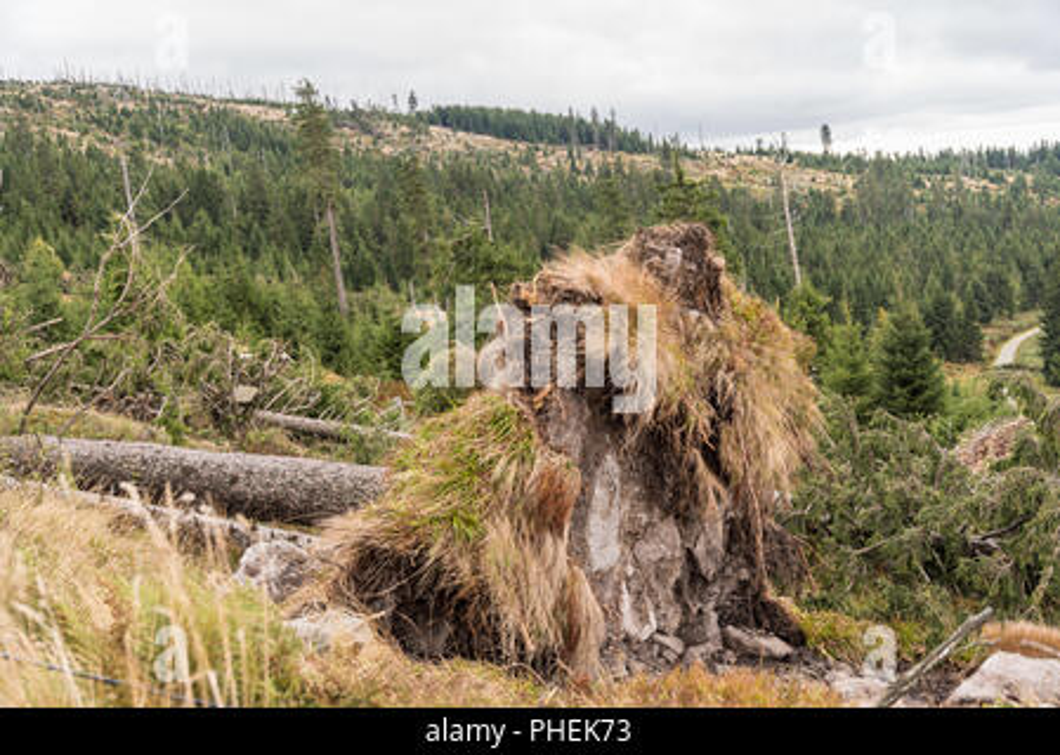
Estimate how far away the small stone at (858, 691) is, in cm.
405.3
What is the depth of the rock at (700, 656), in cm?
458.6
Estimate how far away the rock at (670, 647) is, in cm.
452.0
